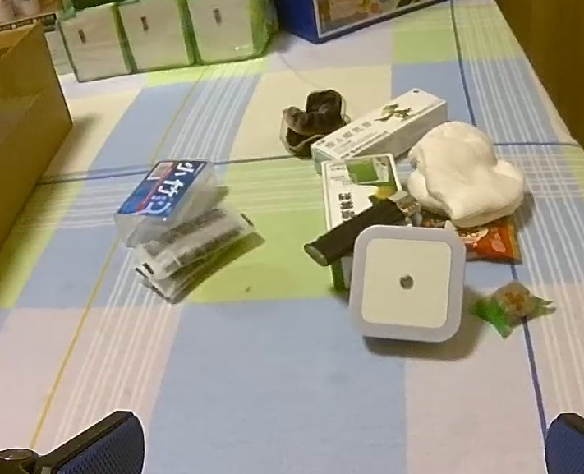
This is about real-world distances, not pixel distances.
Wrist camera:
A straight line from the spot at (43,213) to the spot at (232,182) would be 7.1 inches long.
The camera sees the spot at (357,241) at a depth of 14.2 inches.
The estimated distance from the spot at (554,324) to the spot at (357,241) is 5.3 inches.
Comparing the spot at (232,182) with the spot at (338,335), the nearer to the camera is the spot at (338,335).
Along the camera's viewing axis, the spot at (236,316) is 15.9 inches out.
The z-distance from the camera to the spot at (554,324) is 14.0 inches.
